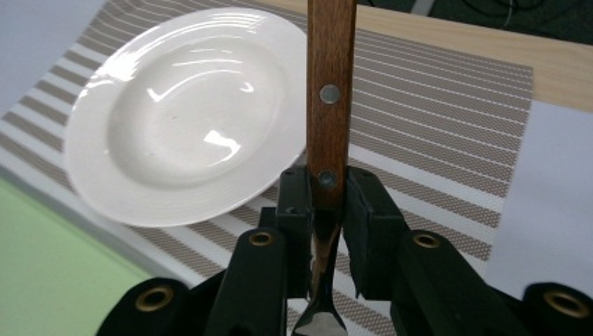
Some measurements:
[request] Between the brown wooden handle at <330, 90> and the wooden strip at <453, 48>, how far is it in centimetres? Reply in plain English.
[reply] Approximately 25.9 cm.
[request] The wooden strip at <453, 48> is how far from the camera in centimetres? Reply in plain English.
[reply] Looks like 28.1 cm.
[request] how far point <281, 88> from point <340, 206>
Use centimetres. Reply in plain English.
[reply] Roughly 17.5 cm.
[request] How far does the camera sit from point <578, 109> in centimetres? Reply in plain English.
[reply] Estimated at 22.2 cm.
[request] How far do you reckon point <579, 116> is from point <578, 109> in centimetres? Reply in plain English.
[reply] 0.7 cm or so.
[request] Checking: how far is point <133, 84> from my camera right now in centimetres? Reply in plain English.
[reply] It's 27.4 cm away.
[request] What distance is the brown wooden handle at <330, 90> from the camera at in centimetres? Reply in plain English.
[reply] Around 8.1 cm.
[request] point <399, 182> vs point <340, 206>, which is further away
Reply in plain English.
[reply] I think point <399, 182>.
